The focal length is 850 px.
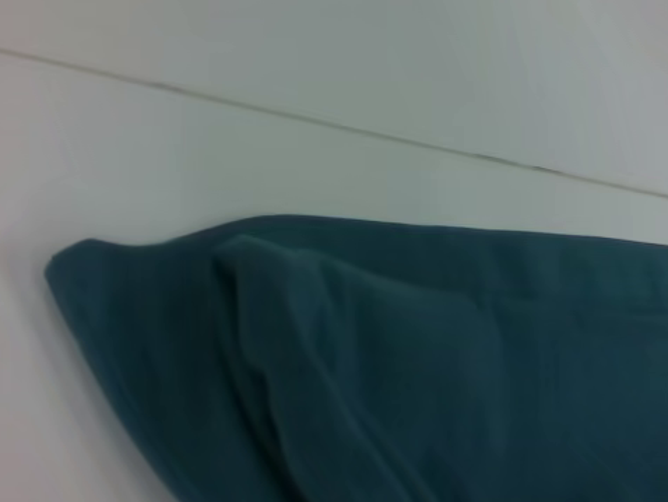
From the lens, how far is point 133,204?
0.26m

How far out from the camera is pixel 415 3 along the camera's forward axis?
41.7 centimetres

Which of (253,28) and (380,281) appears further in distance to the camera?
(253,28)

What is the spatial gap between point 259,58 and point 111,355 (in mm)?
155

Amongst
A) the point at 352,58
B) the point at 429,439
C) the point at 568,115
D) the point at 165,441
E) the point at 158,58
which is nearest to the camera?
the point at 165,441

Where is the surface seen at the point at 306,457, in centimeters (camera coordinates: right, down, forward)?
(-0.8, 5.7, 23.4)

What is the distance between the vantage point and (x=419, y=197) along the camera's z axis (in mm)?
331

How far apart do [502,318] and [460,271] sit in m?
0.02

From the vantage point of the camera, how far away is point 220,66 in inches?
12.57

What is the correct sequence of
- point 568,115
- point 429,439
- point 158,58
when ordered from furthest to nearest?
point 568,115, point 158,58, point 429,439

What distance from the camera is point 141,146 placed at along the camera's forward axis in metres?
0.28

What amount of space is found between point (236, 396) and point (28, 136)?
0.10 m

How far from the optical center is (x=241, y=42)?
1.094 feet

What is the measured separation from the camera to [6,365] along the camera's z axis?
0.21 metres

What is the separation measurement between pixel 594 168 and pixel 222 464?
0.26m

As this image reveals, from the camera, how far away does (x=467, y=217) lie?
33.8cm

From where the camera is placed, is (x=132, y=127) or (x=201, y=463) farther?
(x=132, y=127)

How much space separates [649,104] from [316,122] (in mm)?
231

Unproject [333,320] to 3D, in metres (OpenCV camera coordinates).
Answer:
(0.000, 0.022, 0.269)

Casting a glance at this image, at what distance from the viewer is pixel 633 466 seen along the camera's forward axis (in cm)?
30.0

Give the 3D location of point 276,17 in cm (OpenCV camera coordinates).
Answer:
(-2.4, -9.8, 35.5)

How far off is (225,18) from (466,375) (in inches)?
6.60

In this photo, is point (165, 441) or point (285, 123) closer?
point (165, 441)
